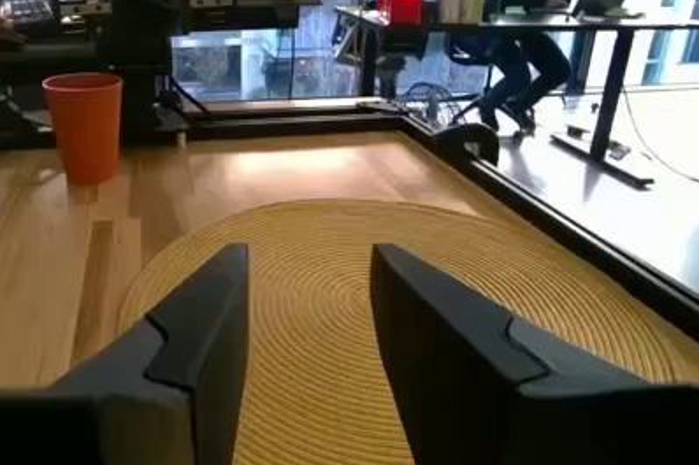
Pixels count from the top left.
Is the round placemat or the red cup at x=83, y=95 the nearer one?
round placemat

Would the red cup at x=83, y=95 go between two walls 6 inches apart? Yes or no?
yes

